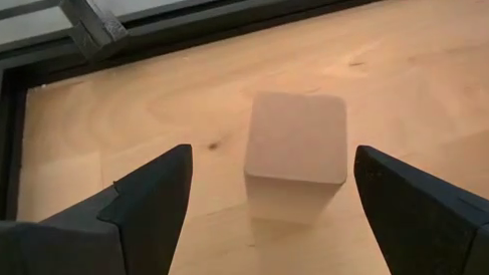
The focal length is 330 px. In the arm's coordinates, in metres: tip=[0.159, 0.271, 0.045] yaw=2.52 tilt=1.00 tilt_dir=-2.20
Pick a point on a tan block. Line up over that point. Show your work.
Tan block: at (298, 147)
Going straight down, the gripper lands at: (271, 163)
Gap right in the picture ≈ 0.007 m
Gap up in the picture ≈ 0.000 m
Picture right, in the arm's axes = (cos(yaw), sin(yaw)) = (cos(2.52), sin(2.52)) = (-0.813, 0.582)
Picture up, in the arm's axes = (-sin(yaw), cos(yaw)) = (-0.582, -0.813)
Move = gap right · picture right + gap up · picture up = 0.007 · (-0.813, 0.582) + 0.000 · (-0.582, -0.813) = (-0.006, 0.004) m
Target = tip + move = (0.159, 0.271) + (-0.006, 0.004) = (0.153, 0.275) m
Distance to move = √((-0.006)² + 0.004²) = 0.007 m
Lined up to begin with (within 0.02 m)? 0.007 < 0.02, so yes
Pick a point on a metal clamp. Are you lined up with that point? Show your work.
Metal clamp: at (83, 5)
Going straight down, the gripper lands at: (271, 163)
Gap right in the picture ≈ -0.097 m
Gap up in the picture ≈ 0.103 m
Picture right, in the arm's axes = (cos(yaw), sin(yaw)) = (cos(2.52), sin(2.52)) = (-0.813, 0.582)
Picture up, in the arm's axes = (-sin(yaw), cos(yaw)) = (-0.582, -0.813)
Move = gap right · picture right + gap up · picture up = -0.097 · (-0.813, 0.582) + 0.103 · (-0.582, -0.813) = (0.019, -0.140) m
Target = tip + move = (0.159, 0.271) + (0.019, -0.140) = (0.178, 0.131) m
Distance to move = √(0.019² + (-0.140)²) = 0.141 m
Lined up (within 0.02 m)? 0.141 ≥ 0.02, so no
